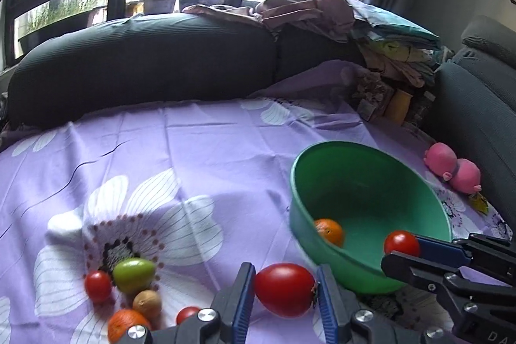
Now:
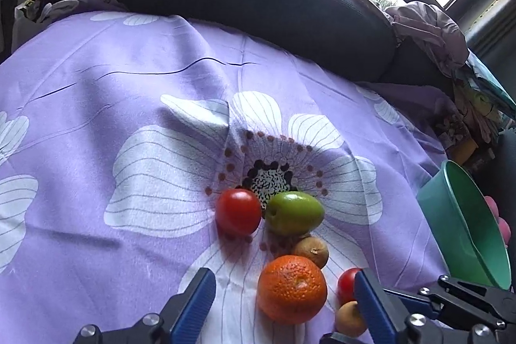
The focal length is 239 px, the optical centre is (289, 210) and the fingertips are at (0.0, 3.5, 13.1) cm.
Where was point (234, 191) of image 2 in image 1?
[92, 274]
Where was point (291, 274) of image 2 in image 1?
[114, 325]
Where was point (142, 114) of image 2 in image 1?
[39, 241]
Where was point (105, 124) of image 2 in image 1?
[28, 253]
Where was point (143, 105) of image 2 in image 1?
[40, 233]
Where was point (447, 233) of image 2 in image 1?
[306, 235]
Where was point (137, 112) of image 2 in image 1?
[37, 240]
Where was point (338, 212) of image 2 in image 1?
[175, 259]
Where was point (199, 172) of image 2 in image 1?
[75, 267]
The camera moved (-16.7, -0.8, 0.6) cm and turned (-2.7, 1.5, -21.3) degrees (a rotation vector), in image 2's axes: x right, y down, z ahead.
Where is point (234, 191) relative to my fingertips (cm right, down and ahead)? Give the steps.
Same point in image 1: (92, 274)
Lens distortion: too large to triangulate
Depth by eye ≈ 15.0 cm
Right of the camera = (x - centre x) × depth / focal length = (234 - 289) × 15.0 / 239 = -3.5 cm
Down from the camera = (y - centre y) × depth / focal length = (191 - 210) × 15.0 / 239 = -1.2 cm
Offset = (right, down, depth) - fingertips = (-3.5, -1.2, 15.0) - (0.0, 3.5, 13.1) = (-3.5, -4.7, 1.9) cm
Between the fingers? no
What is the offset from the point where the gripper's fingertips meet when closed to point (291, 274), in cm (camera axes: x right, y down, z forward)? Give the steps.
Same point in image 1: (114, 325)
Lens distortion: too large to triangulate
Depth by eye ≈ 12.9 cm
Right of the camera = (x - centre x) × depth / focal length = (291 - 289) × 12.9 / 239 = 0.1 cm
Down from the camera = (y - centre y) × depth / focal length = (274 - 210) × 12.9 / 239 = 3.5 cm
Offset = (right, down, depth) - fingertips = (0.1, 3.5, 12.9) - (0.0, 3.5, 13.1) = (0.1, 0.0, -0.2) cm
Between the fingers? yes
